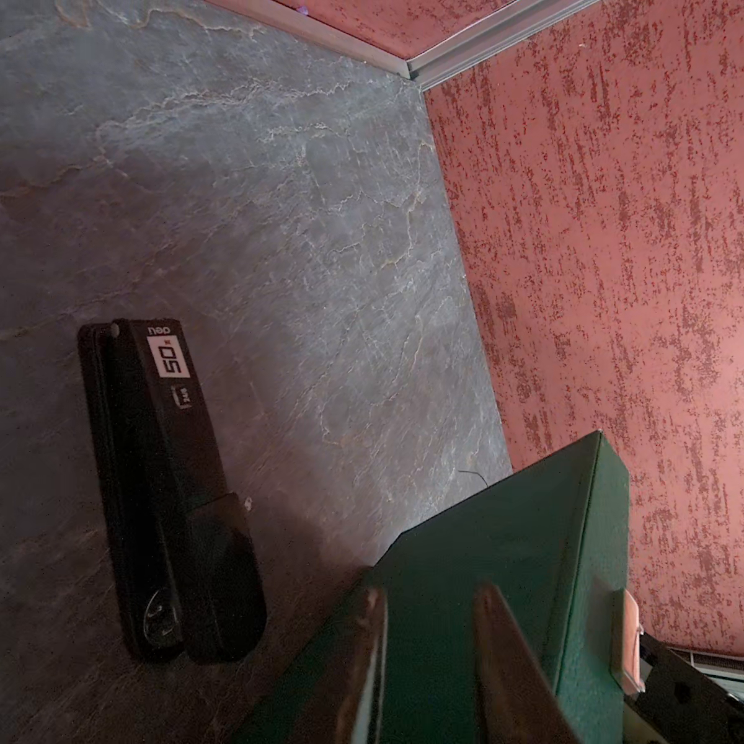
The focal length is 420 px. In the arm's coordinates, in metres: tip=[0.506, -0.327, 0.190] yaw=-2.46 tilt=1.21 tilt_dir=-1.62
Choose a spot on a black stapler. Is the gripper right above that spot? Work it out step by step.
Black stapler: at (182, 556)
Spot straight below the gripper: (69, 561)
Gap right in the image: about 0.022 m
Gap up in the image: about 0.003 m
Image right, in the arm's axes = (cos(yaw), sin(yaw)) = (cos(-2.46), sin(-2.46)) = (-0.777, -0.630)
Image up, in the arm's axes = (-sin(yaw), cos(yaw)) = (0.630, -0.777)
Move = gap right * image right + gap up * image up = 0.022 * (-0.777, -0.630) + 0.003 * (0.630, -0.777) = (-0.015, -0.016) m
Goal = tip + move = (0.506, -0.327) + (-0.015, -0.016) = (0.491, -0.343) m
Distance to move = sqrt((-0.015)^2 + (-0.016)^2) = 0.022 m
Lined up (within 0.02 m)? 0.022 >= 0.02, so no
